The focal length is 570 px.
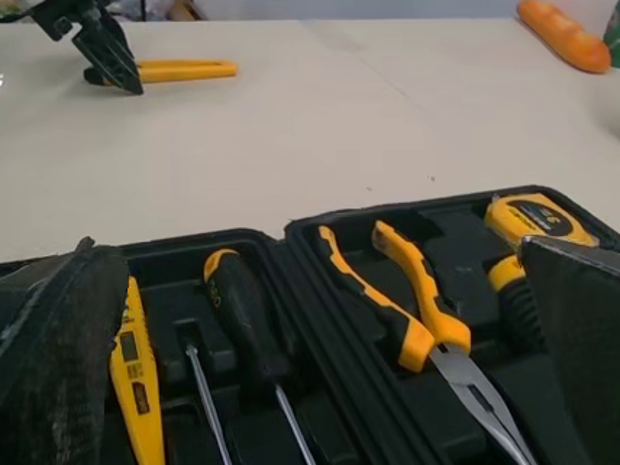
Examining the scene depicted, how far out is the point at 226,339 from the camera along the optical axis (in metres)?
0.246

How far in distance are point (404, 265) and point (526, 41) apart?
1.860 ft

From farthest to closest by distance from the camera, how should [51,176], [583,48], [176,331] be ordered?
1. [583,48]
2. [51,176]
3. [176,331]

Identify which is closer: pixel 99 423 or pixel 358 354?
pixel 99 423

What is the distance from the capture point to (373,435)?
208 mm

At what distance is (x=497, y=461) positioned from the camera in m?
0.212

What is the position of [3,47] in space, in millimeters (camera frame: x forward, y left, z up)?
(526, 298, 180)

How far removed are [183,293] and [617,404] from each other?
21.5 centimetres

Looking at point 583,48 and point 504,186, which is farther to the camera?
point 583,48

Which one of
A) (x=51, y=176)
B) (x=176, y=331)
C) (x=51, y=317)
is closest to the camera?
(x=51, y=317)

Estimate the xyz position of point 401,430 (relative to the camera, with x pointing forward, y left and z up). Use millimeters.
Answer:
(210, -33, -72)

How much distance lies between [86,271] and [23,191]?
0.297 m

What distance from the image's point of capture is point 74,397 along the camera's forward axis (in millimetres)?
73

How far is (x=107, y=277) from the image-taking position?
0.300 ft

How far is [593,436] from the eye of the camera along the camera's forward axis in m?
0.080

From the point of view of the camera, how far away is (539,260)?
97 millimetres

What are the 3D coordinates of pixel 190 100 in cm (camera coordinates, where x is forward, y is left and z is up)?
(46.9, 10.2, 11.2)

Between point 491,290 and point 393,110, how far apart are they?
0.858 ft

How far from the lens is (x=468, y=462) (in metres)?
0.211

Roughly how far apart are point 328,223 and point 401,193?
9.8 centimetres

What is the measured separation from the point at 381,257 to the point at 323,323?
0.257 feet

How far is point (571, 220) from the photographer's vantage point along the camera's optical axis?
0.334m

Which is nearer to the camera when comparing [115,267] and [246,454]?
[115,267]
